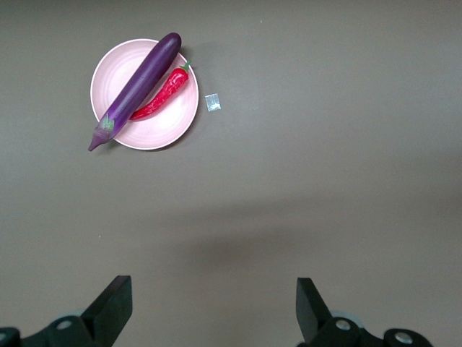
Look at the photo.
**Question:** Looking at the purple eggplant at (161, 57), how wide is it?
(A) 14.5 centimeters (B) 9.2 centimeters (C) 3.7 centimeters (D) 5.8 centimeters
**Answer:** (C) 3.7 centimeters

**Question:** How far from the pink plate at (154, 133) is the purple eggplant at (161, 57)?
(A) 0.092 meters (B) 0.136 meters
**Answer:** (B) 0.136 meters

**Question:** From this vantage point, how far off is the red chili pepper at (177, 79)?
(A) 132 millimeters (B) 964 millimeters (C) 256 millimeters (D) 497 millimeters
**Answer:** (D) 497 millimeters

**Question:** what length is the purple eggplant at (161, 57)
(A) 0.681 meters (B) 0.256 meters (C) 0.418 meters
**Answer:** (B) 0.256 meters

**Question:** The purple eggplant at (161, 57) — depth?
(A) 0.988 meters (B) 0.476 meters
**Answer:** (B) 0.476 meters

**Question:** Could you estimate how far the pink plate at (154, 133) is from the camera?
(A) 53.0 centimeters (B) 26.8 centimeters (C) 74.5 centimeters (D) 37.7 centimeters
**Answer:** (A) 53.0 centimeters

